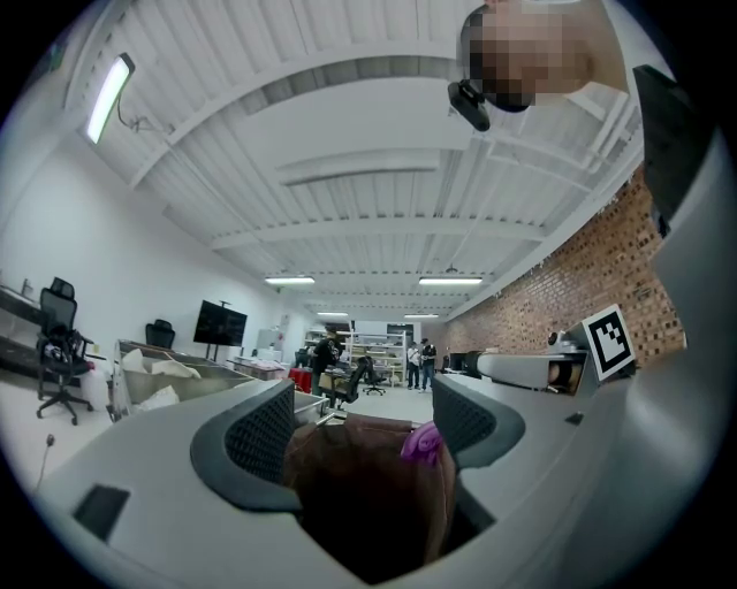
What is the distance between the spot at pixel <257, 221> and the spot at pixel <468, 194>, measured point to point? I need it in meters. approx 2.948 m
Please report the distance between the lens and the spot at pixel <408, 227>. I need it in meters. The camera is 2.139 m from the spot at pixel <408, 227>.
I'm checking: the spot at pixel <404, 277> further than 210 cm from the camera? yes
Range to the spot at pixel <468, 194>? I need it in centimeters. Maybe 171.5 cm.
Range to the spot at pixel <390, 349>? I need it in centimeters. Estimated at 517.6 cm.
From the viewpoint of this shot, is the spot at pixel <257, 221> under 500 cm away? yes
